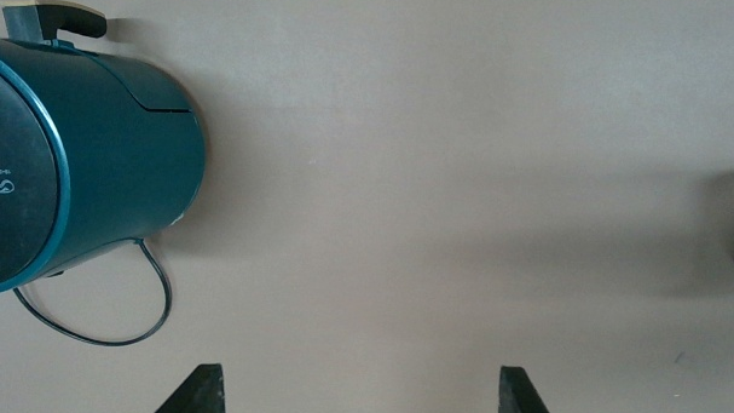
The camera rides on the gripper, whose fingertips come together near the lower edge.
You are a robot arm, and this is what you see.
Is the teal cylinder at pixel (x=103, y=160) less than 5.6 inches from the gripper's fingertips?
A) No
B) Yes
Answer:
A
